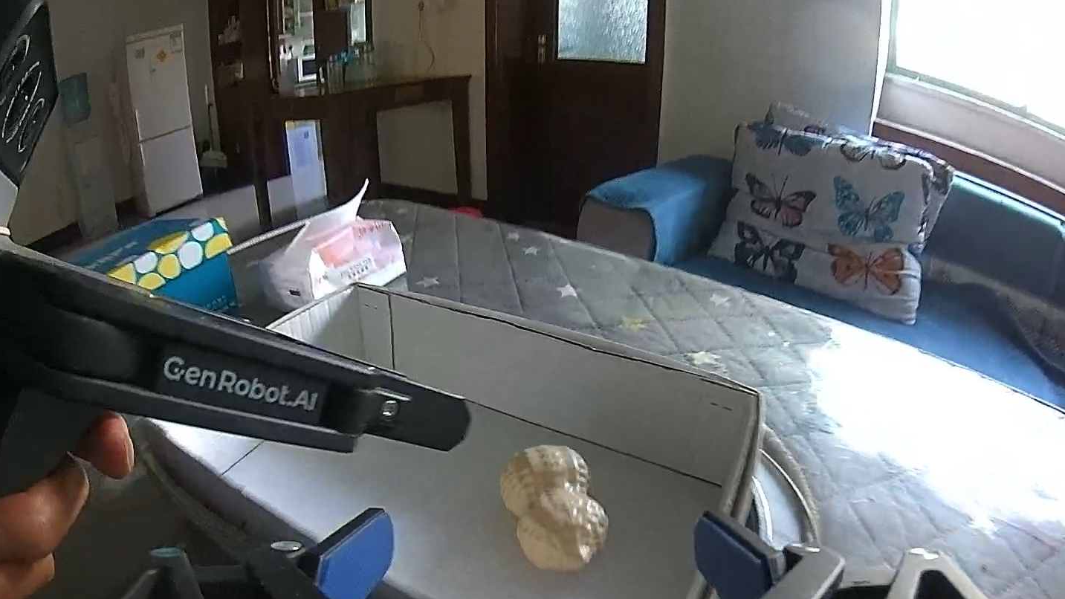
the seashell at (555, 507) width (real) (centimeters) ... 3.7
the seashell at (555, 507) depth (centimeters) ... 24.8
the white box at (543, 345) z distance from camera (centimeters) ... 32.8
